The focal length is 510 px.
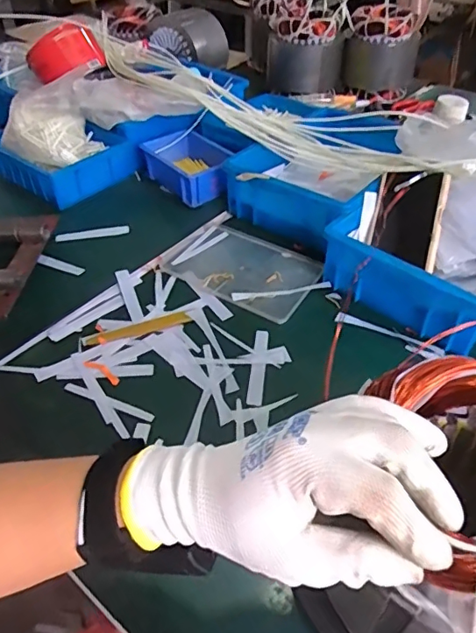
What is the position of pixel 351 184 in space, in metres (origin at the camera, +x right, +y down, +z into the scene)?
(0.164, -0.193, 0.732)

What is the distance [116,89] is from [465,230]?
53.4 centimetres

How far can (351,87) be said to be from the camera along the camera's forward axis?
1.055 m

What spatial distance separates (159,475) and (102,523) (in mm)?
42

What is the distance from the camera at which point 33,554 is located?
0.297m

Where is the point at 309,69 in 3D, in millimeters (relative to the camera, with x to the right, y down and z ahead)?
(148, -508, 1020)

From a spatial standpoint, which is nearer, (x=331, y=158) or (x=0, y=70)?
(x=331, y=158)

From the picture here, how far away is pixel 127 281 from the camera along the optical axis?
0.628 m

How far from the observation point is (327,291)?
62.0 cm

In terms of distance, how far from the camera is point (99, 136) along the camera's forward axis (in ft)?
2.667

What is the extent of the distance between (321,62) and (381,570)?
1.003 meters

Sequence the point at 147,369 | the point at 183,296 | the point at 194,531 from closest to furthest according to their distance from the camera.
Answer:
the point at 194,531 → the point at 147,369 → the point at 183,296

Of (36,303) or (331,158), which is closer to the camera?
(36,303)

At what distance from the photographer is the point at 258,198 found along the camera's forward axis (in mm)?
680

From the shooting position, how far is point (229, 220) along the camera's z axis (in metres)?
0.736

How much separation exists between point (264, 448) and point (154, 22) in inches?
45.05

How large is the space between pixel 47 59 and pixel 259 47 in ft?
1.856

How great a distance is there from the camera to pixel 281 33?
990mm

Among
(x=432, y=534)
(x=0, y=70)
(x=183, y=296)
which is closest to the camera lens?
(x=432, y=534)

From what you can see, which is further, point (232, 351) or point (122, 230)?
point (122, 230)

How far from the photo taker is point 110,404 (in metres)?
0.510

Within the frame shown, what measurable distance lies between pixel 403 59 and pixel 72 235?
0.766 m

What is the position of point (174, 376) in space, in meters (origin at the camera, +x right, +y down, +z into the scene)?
(-0.066, 0.062, 0.529)
